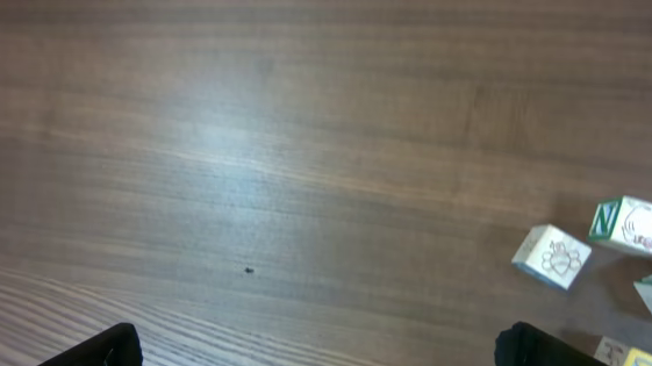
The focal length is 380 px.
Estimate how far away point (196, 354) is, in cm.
30.2
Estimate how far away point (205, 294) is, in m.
0.305
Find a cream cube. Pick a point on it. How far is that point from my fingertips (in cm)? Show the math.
Where the fingertips would meet: at (322, 343), depth: about 9.5 cm
Cream cube: at (551, 256), depth: about 23.7 cm
Forward = object depth - fingertip depth = 23.7 - 9.5 = 14.2 cm
Right of the fingertips: about 14.3 cm
Down from the fingertips: about -0.5 cm
Straight-line distance = sqrt(forward^2 + right^2 + down^2) = sqrt(14.2^2 + 14.3^2 + (-0.5)^2) = 20.2 cm
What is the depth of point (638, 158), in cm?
26.1
